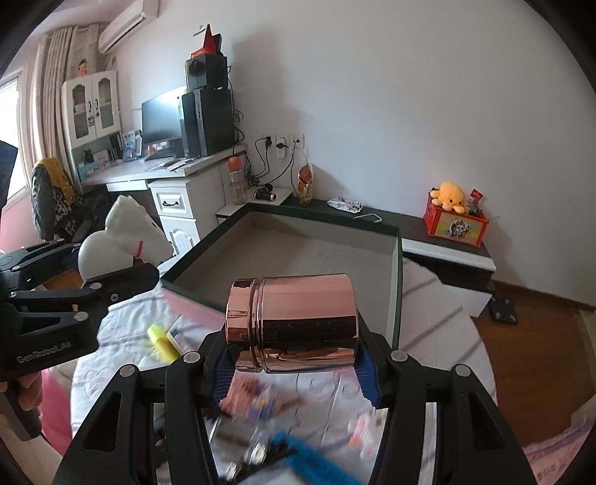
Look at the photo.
The distance between the lens and pixel (368, 212) is 117.8 centimetres.
From the look of it, pixel (108, 194) is 150.0 centimetres from the camera.
The distance from pixel (368, 212) to pixel (253, 160) is 73.8 centimetres.
The distance from pixel (368, 100) to pixel (375, 211) is 59.9 centimetres.
Pixel (253, 160) appears at a camera distance of 129.9 centimetres.
From the viewpoint of this photo, pixel (375, 211) is 118.6 centimetres away.
From the look of it, pixel (368, 100) is 91.2 centimetres from the camera.
Pixel (298, 133) lies at roughly 113.2 centimetres from the camera.
